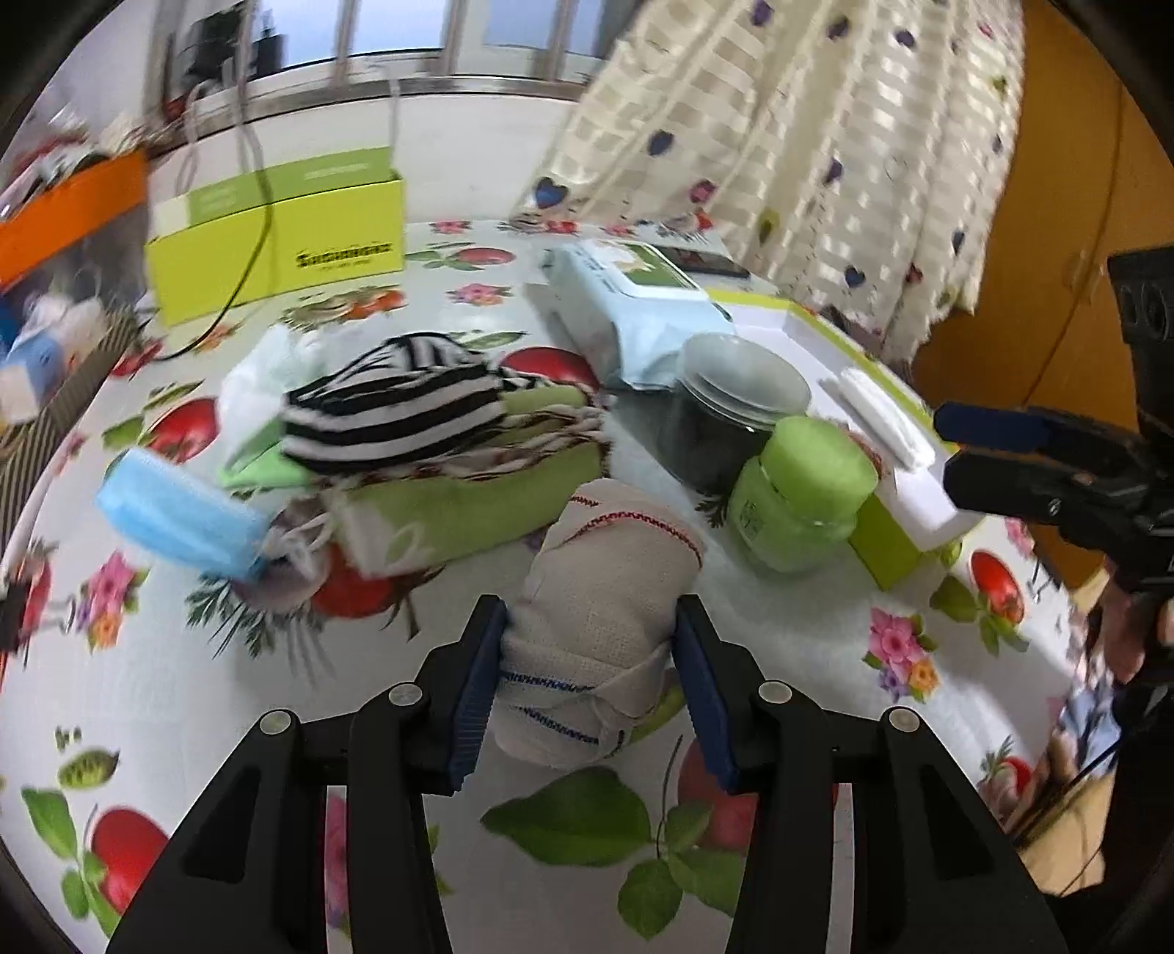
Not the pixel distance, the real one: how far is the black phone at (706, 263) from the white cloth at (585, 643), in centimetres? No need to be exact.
57cm
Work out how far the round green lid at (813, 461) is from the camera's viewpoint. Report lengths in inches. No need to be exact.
6in
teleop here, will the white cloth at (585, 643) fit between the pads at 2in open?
yes
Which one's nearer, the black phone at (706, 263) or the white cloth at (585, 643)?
the white cloth
